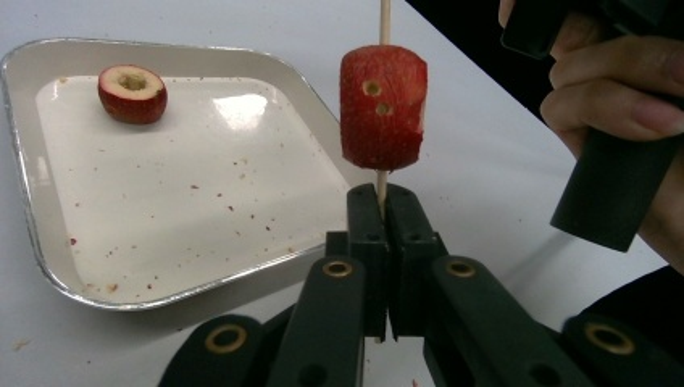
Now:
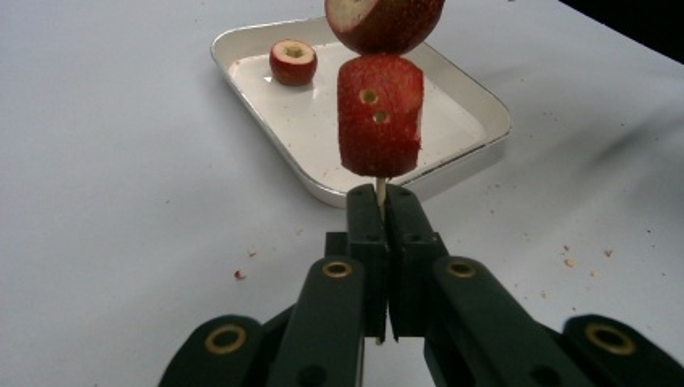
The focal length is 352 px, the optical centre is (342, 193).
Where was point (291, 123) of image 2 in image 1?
[98, 173]
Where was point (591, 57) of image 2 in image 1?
[506, 140]
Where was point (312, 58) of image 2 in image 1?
[154, 95]
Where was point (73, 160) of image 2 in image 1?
out of view
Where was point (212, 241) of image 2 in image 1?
out of view
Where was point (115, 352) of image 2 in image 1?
out of view
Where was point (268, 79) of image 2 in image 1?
[98, 109]
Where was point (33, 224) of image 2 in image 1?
out of view
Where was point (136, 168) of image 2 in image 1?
out of view
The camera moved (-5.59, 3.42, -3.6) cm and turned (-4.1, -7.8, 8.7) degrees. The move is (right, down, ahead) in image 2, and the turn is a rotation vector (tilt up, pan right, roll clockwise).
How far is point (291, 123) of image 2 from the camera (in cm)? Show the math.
In image 1: (98, 173)
Lens distortion: small
With the camera's turn undone = (98, 173) rotated by (4.1, 7.8, -8.7) degrees = (160, 181)
Parallax in x = 160 - 291 = -131 px
Pixels from centre = 160 - 342 = -182 px
Depth = (focal length · move right - pixels from centre · move ahead) / parallax = (352 · (-5.59) - (-182) · (-3.6)) / (-131) = (-1967.68 - 655.2) / (-131) = -2622.88 / (-131) = 20.0 cm
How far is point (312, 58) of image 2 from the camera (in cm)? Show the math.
In image 1: (154, 95)
Lens distortion: small
With the camera's turn undone = (154, 95) rotated by (4.1, 7.8, -8.7) degrees = (195, 100)
Parallax in x = 195 - 312 = -117 px
Pixels from centre = 195 - 342 = -147 px
Depth = (focal length · move right - pixels from centre · move ahead) / parallax = (352 · (-5.59) - (-147) · (-3.6)) / (-117) = (-1967.68 - 529.2) / (-117) = -2496.88 / (-117) = 21.3 cm
